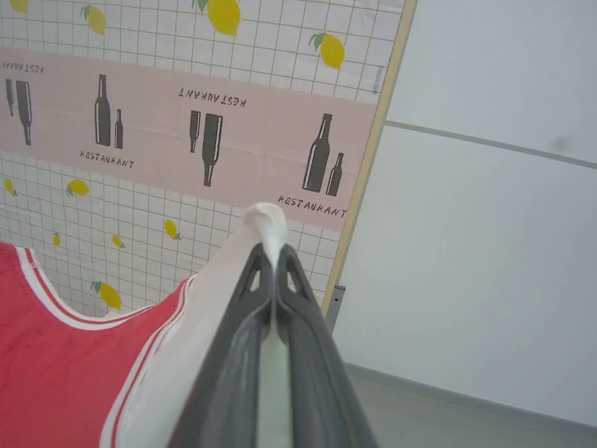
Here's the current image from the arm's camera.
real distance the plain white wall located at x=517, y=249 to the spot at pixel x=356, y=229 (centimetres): 44.5
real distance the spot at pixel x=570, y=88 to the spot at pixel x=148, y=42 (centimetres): 102.8
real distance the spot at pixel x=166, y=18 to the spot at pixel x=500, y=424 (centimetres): 160.2
